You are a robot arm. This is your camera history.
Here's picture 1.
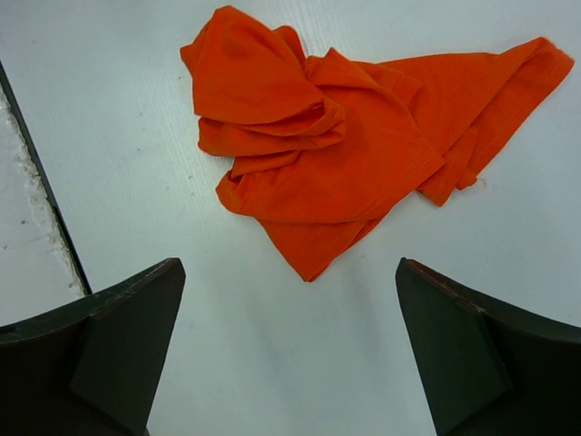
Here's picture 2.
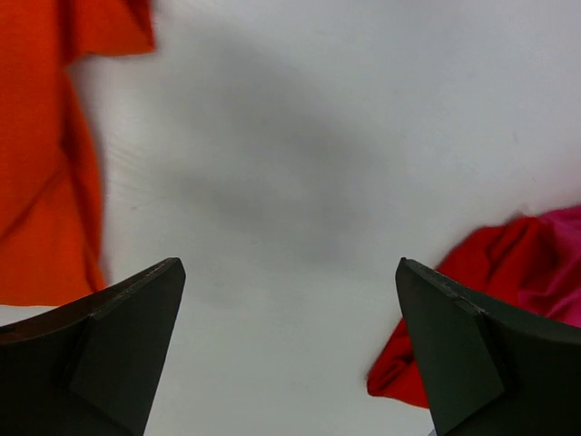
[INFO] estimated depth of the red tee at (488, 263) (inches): 11
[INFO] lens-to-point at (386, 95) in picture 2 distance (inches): 9
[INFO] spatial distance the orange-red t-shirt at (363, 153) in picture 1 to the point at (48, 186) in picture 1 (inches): 13
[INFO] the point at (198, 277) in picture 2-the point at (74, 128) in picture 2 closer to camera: point at (74, 128) in picture 2
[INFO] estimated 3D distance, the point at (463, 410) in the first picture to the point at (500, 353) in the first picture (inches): 1
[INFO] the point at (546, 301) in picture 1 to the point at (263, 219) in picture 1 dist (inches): 11
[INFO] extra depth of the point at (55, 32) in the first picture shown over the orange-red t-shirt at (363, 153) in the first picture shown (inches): 2
